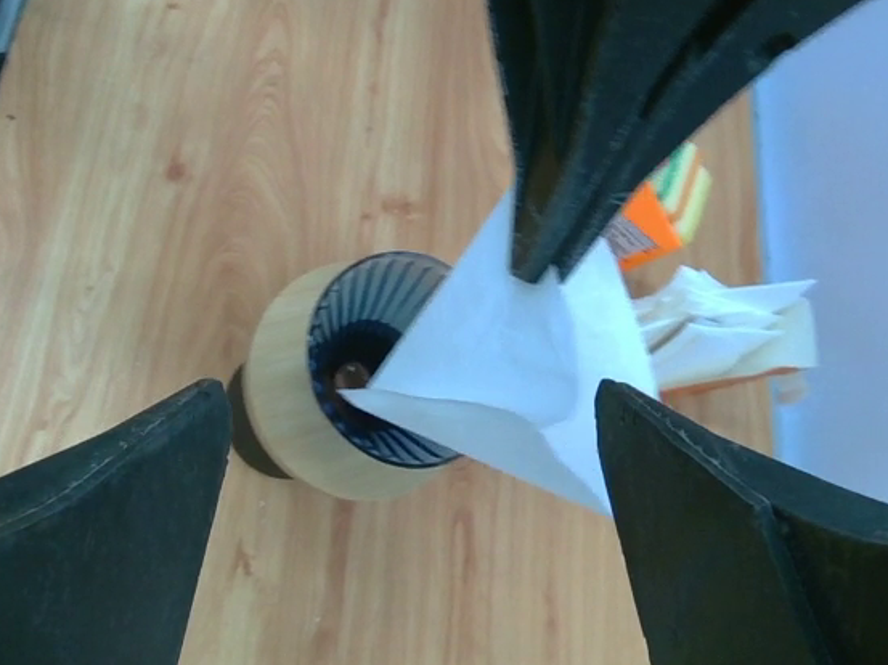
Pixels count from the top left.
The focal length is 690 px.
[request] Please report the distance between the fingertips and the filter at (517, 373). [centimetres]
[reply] 4.8 centimeters
